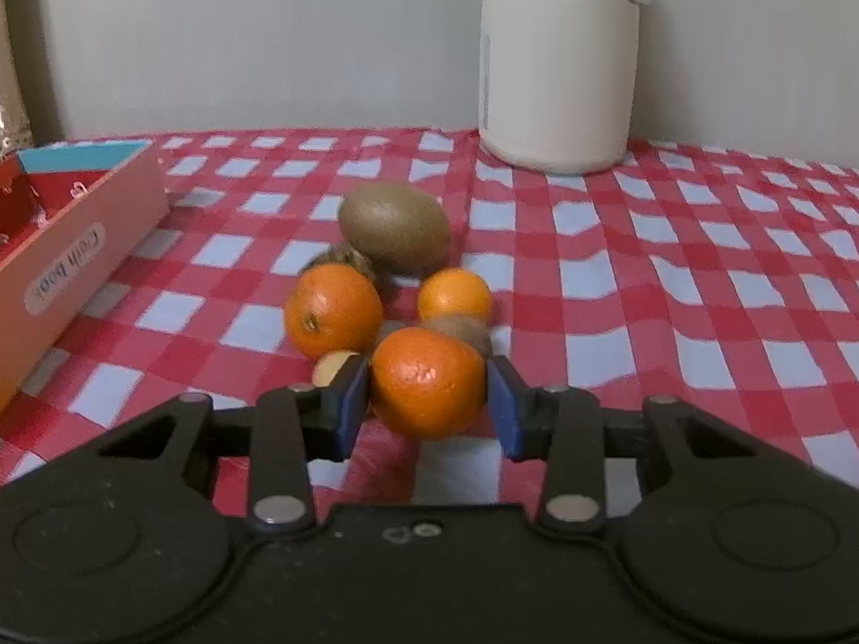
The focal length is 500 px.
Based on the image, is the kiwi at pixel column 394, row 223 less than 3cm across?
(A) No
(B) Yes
(A)
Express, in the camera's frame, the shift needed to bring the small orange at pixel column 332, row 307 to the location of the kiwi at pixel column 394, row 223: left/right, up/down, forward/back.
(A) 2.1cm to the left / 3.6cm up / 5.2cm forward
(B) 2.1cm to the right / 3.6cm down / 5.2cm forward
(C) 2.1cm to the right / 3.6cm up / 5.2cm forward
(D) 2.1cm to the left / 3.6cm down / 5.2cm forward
(C)
